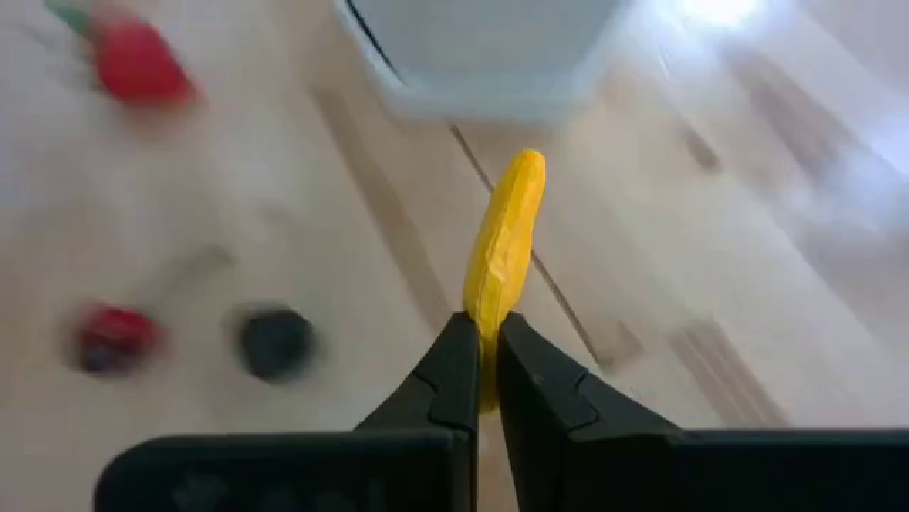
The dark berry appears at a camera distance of 0.14 m.
